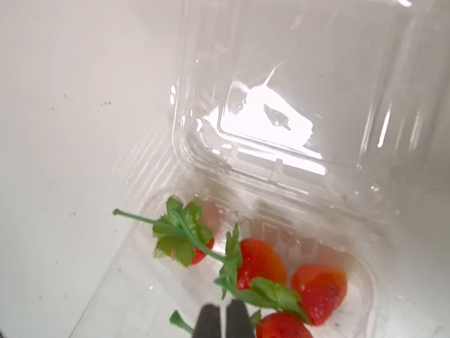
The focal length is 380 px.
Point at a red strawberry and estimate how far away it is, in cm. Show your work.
Position in the image: (317, 281)
Edges: (301, 300), (346, 278)
Apparent size = √((346 − 301)² + (300 − 278)²) = 50 px
Real size ≈ 2.1 cm
Distance = focal length × real size ÷ apparent size = 380 × 2.1 ÷ 50 = 16.0 cm
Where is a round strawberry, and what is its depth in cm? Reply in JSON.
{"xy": [280, 328], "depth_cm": 13.7}
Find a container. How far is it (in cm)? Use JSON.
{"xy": [325, 16], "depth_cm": 16.2}
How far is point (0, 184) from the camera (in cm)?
23.5
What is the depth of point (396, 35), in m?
0.15
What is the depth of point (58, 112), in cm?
21.9
